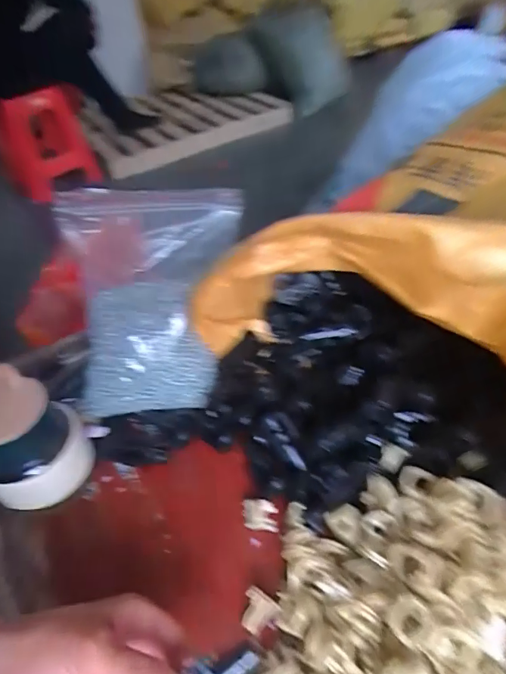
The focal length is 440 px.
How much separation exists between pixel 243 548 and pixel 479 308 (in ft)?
0.807

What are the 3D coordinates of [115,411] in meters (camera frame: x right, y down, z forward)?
(-0.131, 0.071, 0.418)

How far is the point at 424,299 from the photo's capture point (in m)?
0.301

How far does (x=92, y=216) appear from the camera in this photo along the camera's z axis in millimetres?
376

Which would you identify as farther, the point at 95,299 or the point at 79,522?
the point at 95,299

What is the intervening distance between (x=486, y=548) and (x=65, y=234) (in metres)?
0.395

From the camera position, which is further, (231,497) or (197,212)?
(197,212)

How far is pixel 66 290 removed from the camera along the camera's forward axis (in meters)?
0.749

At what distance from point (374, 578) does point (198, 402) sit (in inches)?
8.24

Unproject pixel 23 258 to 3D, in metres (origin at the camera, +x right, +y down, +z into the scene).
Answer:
(-0.790, -0.271, 1.507)

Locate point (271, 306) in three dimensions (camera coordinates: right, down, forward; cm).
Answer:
(1.9, -3.2, 47.2)

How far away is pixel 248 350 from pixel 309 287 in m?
0.099

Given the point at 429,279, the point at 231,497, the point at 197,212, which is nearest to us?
the point at 429,279

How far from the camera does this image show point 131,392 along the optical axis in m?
0.402

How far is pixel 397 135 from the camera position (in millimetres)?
988

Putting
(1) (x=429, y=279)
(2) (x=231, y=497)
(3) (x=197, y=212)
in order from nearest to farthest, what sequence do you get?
(1) (x=429, y=279)
(2) (x=231, y=497)
(3) (x=197, y=212)

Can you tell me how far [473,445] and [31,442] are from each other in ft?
1.081

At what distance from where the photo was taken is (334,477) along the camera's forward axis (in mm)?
353

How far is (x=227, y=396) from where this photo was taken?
403mm

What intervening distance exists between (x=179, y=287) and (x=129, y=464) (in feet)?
0.552

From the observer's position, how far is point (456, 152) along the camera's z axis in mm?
463

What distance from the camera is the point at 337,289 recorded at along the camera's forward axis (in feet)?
1.572

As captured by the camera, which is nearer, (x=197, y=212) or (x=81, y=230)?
(x=81, y=230)
